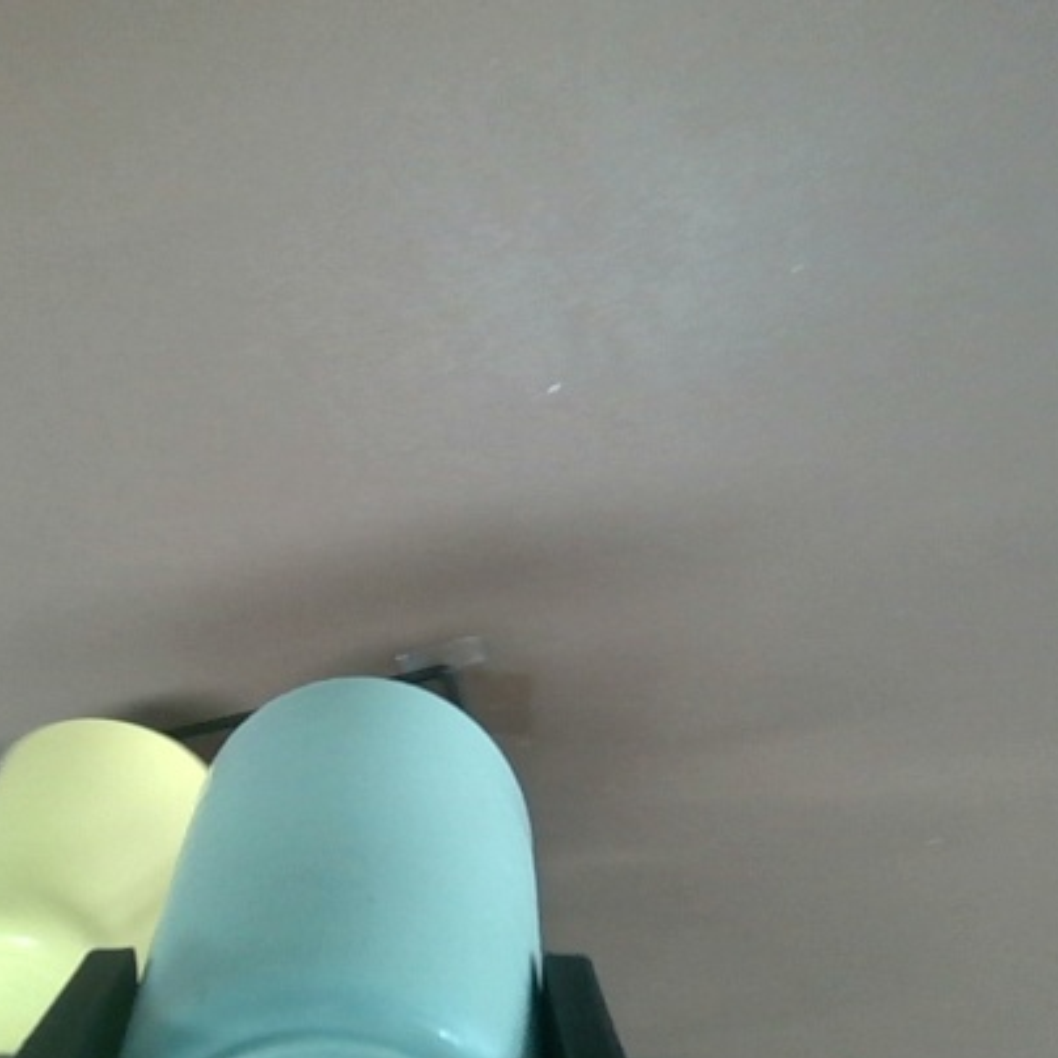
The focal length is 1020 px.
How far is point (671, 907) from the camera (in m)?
0.389
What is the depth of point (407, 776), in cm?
17.1
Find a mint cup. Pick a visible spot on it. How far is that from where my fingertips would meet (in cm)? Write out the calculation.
Where the fingertips would meet: pixel (345, 1001), depth ≈ 16.4 cm
Mint cup: pixel (339, 865), depth ≈ 14.6 cm
Ahead = object depth - fingertip depth = 14.6 - 16.4 = -1.8 cm
Right of the fingertips ≈ 0.0 cm
Down from the fingertips ≈ -2.6 cm
Total distance = √(ahead² + right² + down²) = √((-1.8)² + 0.0² + (-2.6)²) = 3.2 cm
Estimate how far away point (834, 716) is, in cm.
36.8
